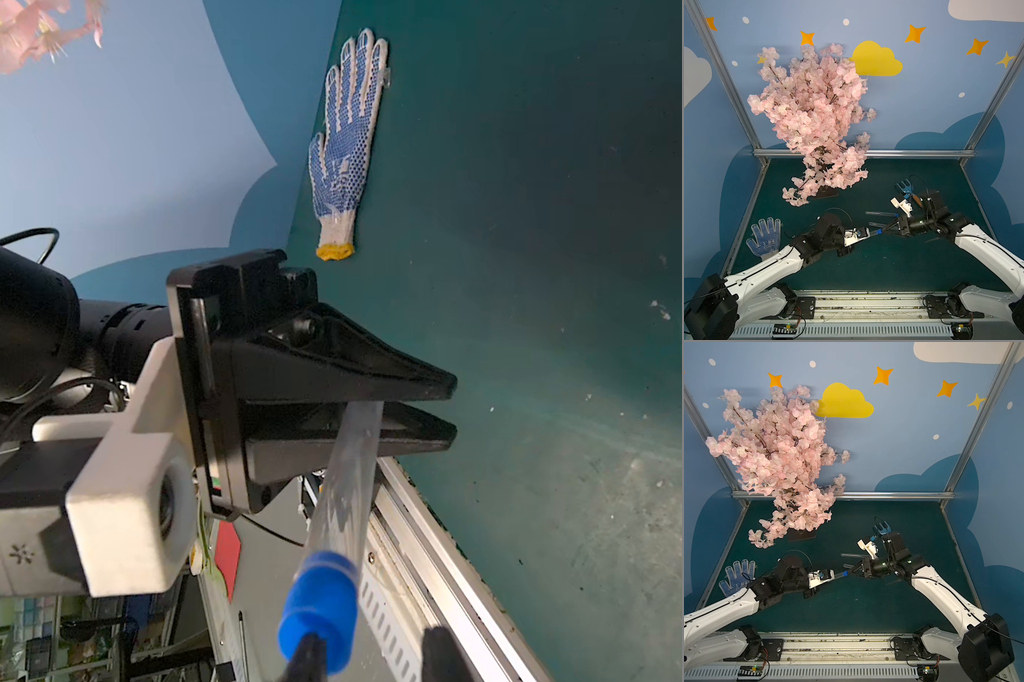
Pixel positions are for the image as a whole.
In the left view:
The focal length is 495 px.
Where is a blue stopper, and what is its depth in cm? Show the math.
Position in the image: (318, 607)
Endpoints: (285, 601), (356, 620)
Size in the image = √((356 − 285)² + (620 − 601)²) = 73 px
Actual size ≈ 1.5 cm
Depth = focal length × actual size / size in the image = 495 × 1.5 / 73 = 10.2 cm
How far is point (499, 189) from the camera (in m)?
0.345
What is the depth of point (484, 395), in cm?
34.6
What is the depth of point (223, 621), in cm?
82.2
